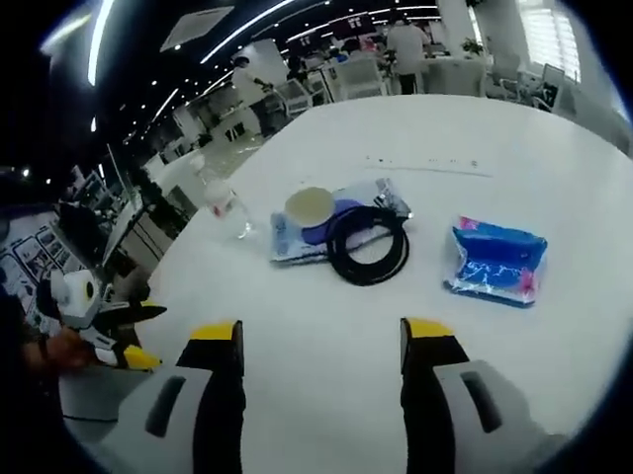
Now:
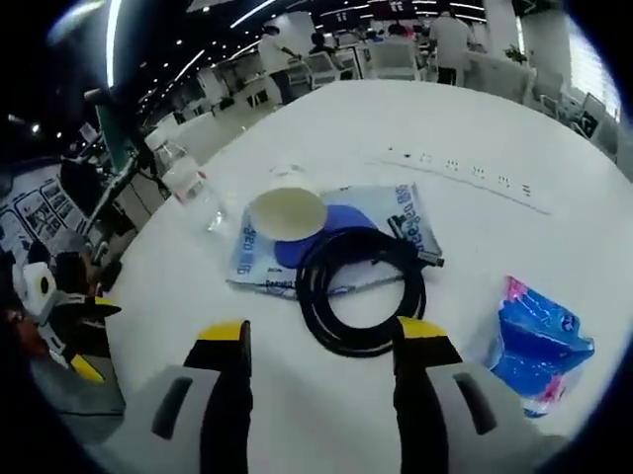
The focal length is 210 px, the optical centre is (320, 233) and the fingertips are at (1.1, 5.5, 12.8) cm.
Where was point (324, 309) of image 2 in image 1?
[347, 260]
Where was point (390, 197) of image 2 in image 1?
[373, 187]
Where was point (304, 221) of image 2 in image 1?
[321, 211]
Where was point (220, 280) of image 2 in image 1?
[262, 265]
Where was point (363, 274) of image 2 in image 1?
[365, 235]
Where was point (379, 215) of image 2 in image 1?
[367, 199]
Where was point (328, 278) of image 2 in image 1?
[345, 243]
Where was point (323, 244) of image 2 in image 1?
[337, 221]
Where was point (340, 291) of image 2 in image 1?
[354, 247]
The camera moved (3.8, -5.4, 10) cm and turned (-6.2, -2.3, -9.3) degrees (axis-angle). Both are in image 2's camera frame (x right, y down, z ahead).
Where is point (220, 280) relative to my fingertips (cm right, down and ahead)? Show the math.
Match in image 1: (262, 265)
Lens distortion: too large to triangulate
Depth by eye ~ 23.1 cm
Right of the camera ~ -12.2 cm
Down from the camera ~ 5.8 cm
Offset = (right, down, depth) - fingertips = (-12.2, 5.8, 23.1) - (1.1, 5.5, 12.8) = (-13.3, 0.3, 10.3) cm
If I closed now, would that point be between the fingertips? no
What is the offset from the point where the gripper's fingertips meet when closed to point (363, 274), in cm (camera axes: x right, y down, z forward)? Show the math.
Match in image 1: (365, 235)
Lens distortion: small
Without the rotation = (365, 235) rotated by (6.2, 2.3, 9.3) degrees = (375, 220)
Parallax in y = 220 - 274 = -54 px
Pixels from centre = 220 - 233 = -13 px
Depth = (focal length * move down - pixels from centre * move ahead) / parallax = (210 * (-5.4) - (-13) * 10) / (-54) = (-1134 - (-130)) / (-54) = -1004 / (-54) = 18.6 cm
Right of the camera = (x - centre x) * depth / focal length = (363 - 320) * 18.6 / 210 = 3.8 cm
Down from the camera = (y - centre y) * depth / focal length = (274 - 233) * 18.6 / 210 = 3.6 cm
Offset = (right, down, depth) - fingertips = (3.8, 3.6, 18.6) - (1.1, 5.5, 12.8) = (2.7, -1.9, 5.8) cm
If I closed now, would that point be between the fingertips? no
